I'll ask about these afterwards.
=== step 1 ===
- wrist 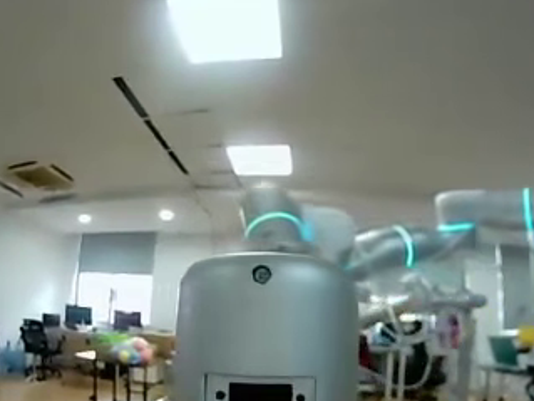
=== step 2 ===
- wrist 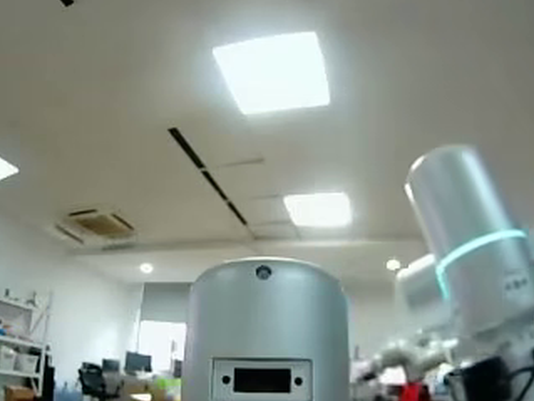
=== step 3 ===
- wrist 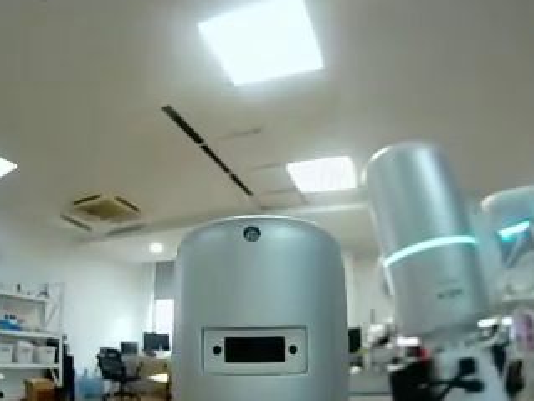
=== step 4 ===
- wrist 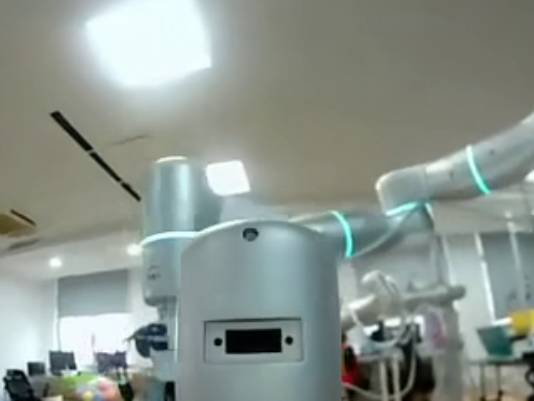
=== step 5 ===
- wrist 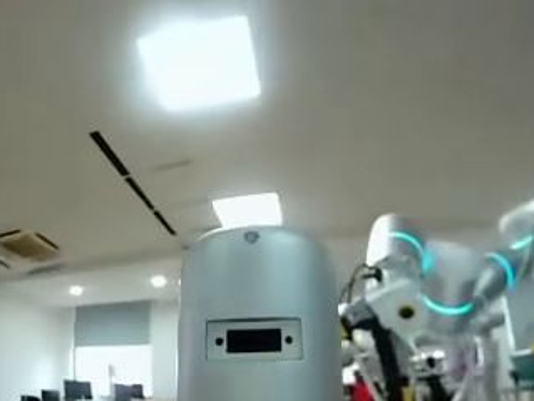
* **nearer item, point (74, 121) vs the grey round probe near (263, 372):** the grey round probe near (263, 372)
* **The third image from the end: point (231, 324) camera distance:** 0.08m
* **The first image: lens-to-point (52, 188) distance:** 4.10m
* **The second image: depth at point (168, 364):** 5.15m
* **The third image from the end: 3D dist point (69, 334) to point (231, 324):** 5.50m
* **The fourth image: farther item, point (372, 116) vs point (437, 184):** point (372, 116)
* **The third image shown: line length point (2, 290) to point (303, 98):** 3.97m
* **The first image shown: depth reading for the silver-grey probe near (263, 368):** 0.07m
